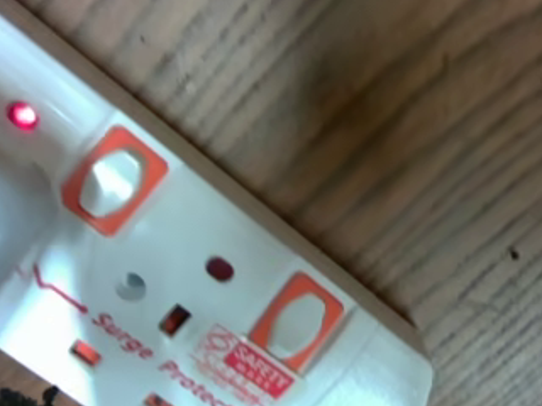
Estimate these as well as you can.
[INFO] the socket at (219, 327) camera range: 0.13 m
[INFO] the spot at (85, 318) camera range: 0.14 m
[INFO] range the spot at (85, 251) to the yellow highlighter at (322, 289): Yellow highlighter not found
